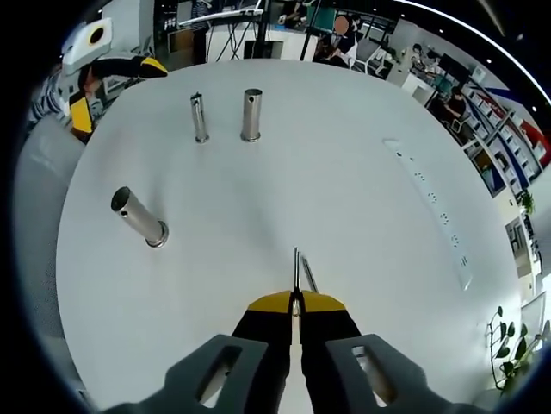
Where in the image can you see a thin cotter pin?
[296,272]

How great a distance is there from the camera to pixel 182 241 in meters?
0.142

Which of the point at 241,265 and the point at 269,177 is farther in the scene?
the point at 269,177

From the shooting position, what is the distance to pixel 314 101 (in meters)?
0.300

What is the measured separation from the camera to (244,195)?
17.5 cm

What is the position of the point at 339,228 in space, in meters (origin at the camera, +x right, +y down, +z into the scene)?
(0.052, 0.018, 0.176)

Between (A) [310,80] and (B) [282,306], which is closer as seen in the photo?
(B) [282,306]

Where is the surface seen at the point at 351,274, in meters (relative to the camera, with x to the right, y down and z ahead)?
(0.060, 0.059, 0.155)

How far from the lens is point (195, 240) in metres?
0.145

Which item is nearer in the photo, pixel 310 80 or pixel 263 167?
pixel 263 167

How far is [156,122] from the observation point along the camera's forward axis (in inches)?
8.35

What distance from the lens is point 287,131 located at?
0.774 feet

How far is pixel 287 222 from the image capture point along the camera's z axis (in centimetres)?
16.9

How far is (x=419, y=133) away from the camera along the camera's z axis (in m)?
0.361

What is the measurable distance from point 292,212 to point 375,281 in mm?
109

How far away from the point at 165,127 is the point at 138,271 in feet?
0.681

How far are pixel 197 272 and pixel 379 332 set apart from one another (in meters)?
0.175

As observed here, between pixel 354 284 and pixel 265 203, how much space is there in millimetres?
114
